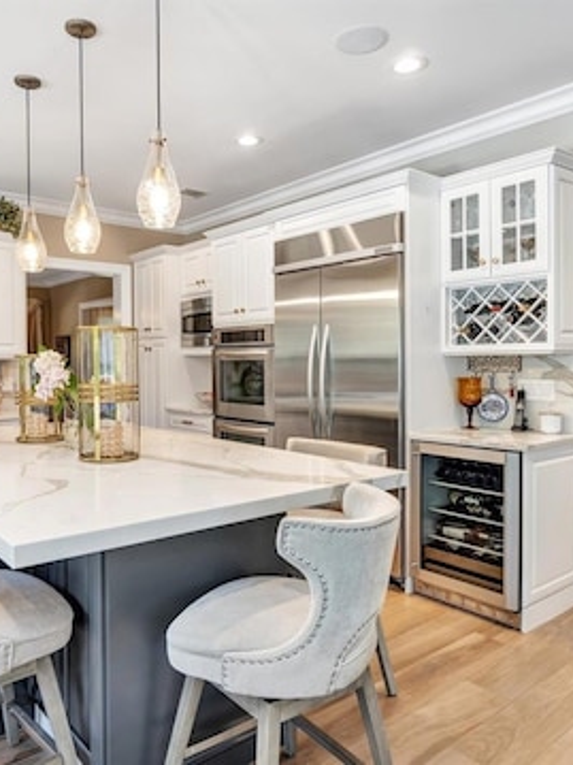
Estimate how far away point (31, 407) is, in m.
2.818
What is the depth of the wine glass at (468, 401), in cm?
360.6
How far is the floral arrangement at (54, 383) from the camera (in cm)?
239.8
